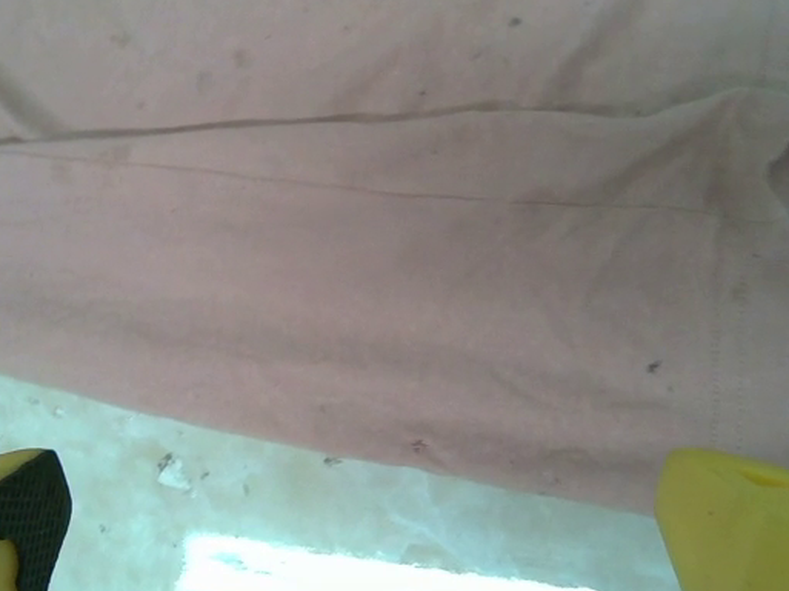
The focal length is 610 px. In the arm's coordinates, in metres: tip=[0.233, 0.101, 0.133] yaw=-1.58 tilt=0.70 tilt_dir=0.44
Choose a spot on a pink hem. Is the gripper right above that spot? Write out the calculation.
Pink hem: at (766, 337)
Where the gripper would land: (481, 409)
Offset right in the picture ≈ 0.088 m
Offset up in the picture ≈ 0.023 m
Picture right, in the arm's axes = (cos(yaw), sin(yaw)) = (cos(-1.58), sin(-1.58)) = (-0.009, -1.000)
Picture up, in the arm's axes = (-sin(yaw), cos(yaw)) = (1.000, -0.009)
Move = offset right * picture right + offset up * picture up = 0.088 * (-0.009, -1.000) + 0.023 * (1.000, -0.009) = (0.022, -0.088) m
New position = tip + move = (0.233, 0.101) + (0.022, -0.088) = (0.255, 0.013) m
Distance to move = sqrt(0.022^2 + (-0.088)^2) = 0.091 m
Lined up (within 0.02 m)? 0.091 >= 0.02, so no
